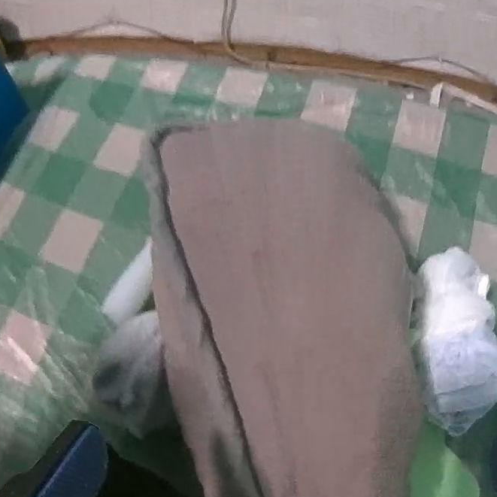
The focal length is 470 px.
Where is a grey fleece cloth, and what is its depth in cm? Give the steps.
Location: (280, 263)
Endpoints: (167, 380), (411, 358)
Span in the image = √((411 − 167)² + (380 − 358)²) = 245 px
Physical span ≈ 9.3 cm
Distance = focal length × physical span ÷ span in the image = 470 × 9.3 ÷ 245 = 17.8 cm
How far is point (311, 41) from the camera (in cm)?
78.8
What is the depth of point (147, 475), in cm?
18.1
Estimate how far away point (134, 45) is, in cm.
85.0
